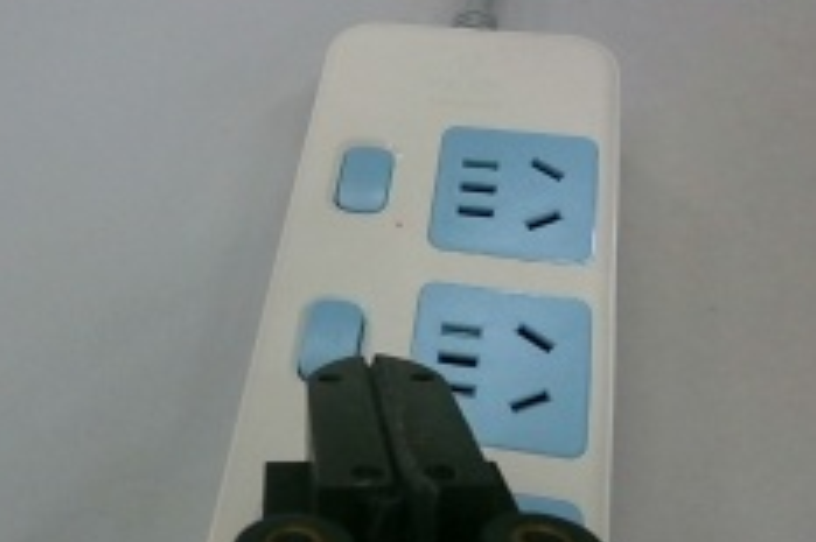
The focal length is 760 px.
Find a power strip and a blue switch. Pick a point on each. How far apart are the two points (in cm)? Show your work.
Power strip: pixel (450, 236), depth ≈ 16.1 cm
Blue switch: pixel (365, 166), depth ≈ 17.2 cm
Difference in the image plane ≈ 2.5 cm
Depth difference = 17.2 - 16.1 = 1.1 cm
Total distance = √(difference in the image plane² + depth difference²) = √(2.5² + 1.1²) = 2.7 cm
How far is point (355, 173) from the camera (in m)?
0.172
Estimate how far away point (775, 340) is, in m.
0.176
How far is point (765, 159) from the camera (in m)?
0.199
